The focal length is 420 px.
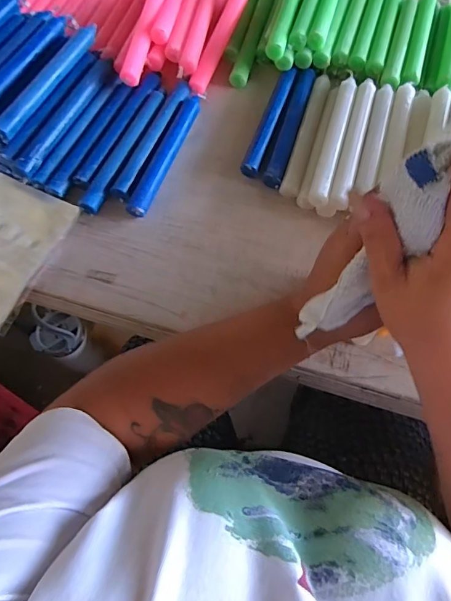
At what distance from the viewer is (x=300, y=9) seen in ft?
1.776

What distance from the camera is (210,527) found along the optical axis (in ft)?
0.770

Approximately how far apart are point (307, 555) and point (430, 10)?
685 mm

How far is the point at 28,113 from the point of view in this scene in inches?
19.52

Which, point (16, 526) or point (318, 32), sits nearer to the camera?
point (16, 526)

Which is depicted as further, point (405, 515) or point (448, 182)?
point (405, 515)

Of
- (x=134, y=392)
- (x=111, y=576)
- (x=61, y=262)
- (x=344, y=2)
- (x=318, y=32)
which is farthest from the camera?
(x=344, y=2)

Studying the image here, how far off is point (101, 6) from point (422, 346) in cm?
68.7

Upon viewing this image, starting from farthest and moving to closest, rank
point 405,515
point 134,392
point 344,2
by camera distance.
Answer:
point 344,2 > point 134,392 > point 405,515

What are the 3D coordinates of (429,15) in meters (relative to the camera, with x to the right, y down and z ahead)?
(0.287, -0.400, 0.559)

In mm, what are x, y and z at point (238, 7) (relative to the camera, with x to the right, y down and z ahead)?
(19, -414, 576)

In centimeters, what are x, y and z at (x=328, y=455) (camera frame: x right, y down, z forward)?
(12.7, 19.0, 52.2)

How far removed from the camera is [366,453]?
19.83 inches

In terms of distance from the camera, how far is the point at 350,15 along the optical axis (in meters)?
0.558

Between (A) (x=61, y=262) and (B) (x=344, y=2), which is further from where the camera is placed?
(B) (x=344, y=2)

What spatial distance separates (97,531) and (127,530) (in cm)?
1.5

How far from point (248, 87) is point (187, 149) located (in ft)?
0.449

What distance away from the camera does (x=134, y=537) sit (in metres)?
0.230

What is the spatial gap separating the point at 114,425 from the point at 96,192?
27.2 cm

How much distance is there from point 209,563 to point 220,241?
314 millimetres

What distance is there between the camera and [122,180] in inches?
19.02

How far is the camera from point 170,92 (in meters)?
0.554

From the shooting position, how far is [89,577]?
208mm
